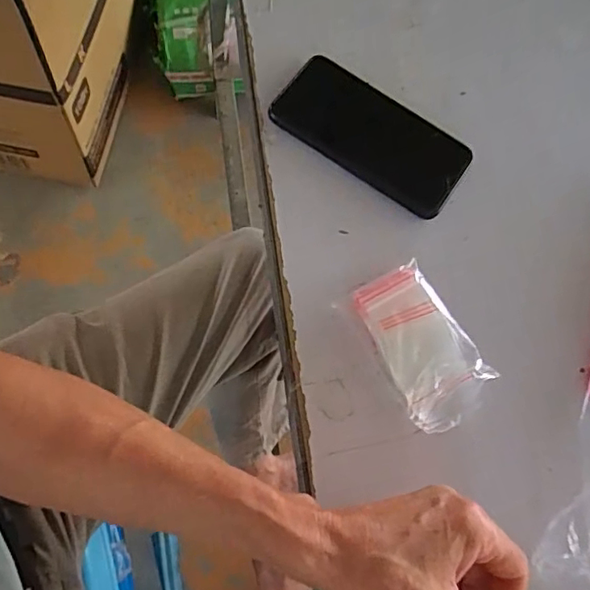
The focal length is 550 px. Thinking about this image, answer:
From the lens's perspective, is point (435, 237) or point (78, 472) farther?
point (435, 237)

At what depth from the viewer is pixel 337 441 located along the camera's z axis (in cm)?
37.8

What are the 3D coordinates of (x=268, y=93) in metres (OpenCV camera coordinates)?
(-0.022, -0.167, 0.469)

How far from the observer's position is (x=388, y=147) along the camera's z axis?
0.456m

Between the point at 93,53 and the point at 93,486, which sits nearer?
the point at 93,486

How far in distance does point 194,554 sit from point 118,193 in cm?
79.1

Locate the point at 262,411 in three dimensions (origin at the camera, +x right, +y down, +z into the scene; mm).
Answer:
(-45, 161, 759)

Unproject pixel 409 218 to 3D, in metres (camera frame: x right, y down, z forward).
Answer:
(0.090, -0.060, 0.445)

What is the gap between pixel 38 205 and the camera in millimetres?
1233

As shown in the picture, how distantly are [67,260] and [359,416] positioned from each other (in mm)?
1014

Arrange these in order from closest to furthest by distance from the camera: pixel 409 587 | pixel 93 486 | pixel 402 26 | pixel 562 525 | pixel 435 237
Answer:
pixel 409 587 → pixel 93 486 → pixel 562 525 → pixel 435 237 → pixel 402 26

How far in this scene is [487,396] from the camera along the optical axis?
1.311ft

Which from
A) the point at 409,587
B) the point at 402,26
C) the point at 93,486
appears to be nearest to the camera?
the point at 409,587

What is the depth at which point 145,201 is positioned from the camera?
127.2 cm

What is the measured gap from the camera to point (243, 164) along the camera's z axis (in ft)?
3.905

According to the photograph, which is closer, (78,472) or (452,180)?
(78,472)

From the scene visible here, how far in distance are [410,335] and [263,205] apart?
162 mm

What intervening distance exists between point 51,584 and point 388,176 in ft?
1.326

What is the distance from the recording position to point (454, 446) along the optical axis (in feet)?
1.263

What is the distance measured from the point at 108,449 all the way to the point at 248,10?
410 millimetres

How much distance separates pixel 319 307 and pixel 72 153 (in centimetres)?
95.0

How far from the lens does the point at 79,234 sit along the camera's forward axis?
123.7cm

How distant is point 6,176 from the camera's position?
4.082 ft
